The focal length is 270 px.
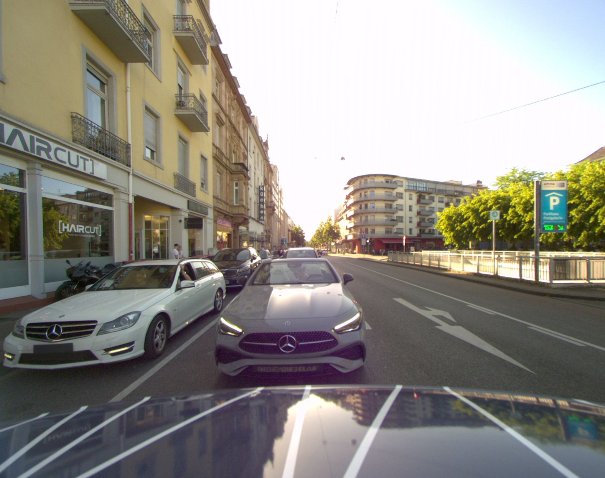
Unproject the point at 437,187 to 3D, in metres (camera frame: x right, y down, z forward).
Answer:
(34.56, -13.08, 68.13)

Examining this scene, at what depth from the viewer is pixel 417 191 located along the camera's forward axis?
6539cm

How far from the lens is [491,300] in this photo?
821 centimetres

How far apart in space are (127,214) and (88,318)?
25.4ft

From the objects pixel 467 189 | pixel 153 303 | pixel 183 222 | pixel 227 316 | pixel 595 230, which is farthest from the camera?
pixel 467 189

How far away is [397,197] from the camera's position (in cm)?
6116

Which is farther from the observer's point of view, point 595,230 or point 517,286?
point 595,230

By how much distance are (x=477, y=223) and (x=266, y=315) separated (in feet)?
106

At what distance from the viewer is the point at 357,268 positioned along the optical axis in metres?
20.8

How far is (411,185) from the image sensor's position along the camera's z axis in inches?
2557

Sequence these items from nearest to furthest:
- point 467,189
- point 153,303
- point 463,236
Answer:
point 153,303
point 463,236
point 467,189

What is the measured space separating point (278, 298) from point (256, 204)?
3314 cm

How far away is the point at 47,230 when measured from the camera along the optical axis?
33.3 metres

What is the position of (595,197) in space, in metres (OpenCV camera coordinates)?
(19.70, -2.74, 17.65)

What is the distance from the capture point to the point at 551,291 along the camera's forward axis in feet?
29.8

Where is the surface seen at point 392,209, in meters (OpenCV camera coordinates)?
(20.40, -6.62, 60.52)

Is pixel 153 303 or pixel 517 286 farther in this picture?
pixel 517 286

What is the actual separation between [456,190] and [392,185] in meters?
22.5

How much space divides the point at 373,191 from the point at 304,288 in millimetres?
60360

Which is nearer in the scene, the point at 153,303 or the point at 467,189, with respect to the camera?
the point at 153,303

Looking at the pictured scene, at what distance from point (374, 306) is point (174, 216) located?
1177cm

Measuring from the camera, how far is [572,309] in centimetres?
712

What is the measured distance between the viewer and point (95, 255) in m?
10.7
